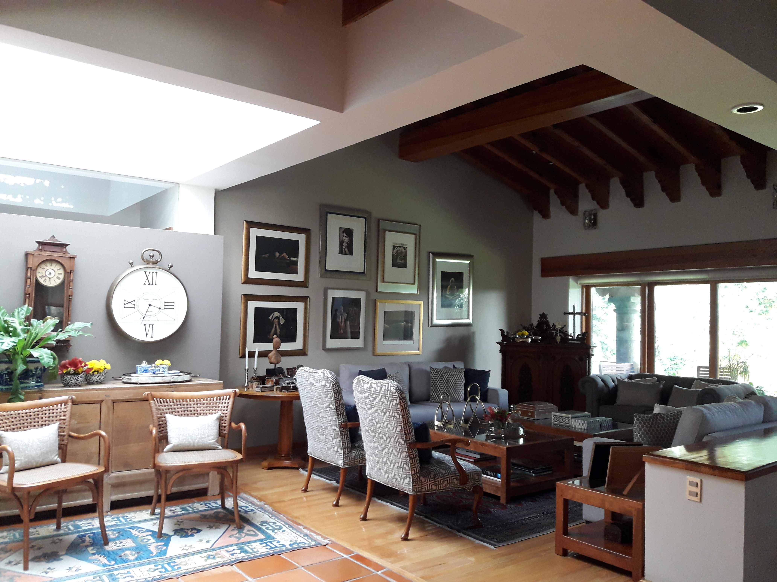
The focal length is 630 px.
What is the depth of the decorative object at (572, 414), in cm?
633.7
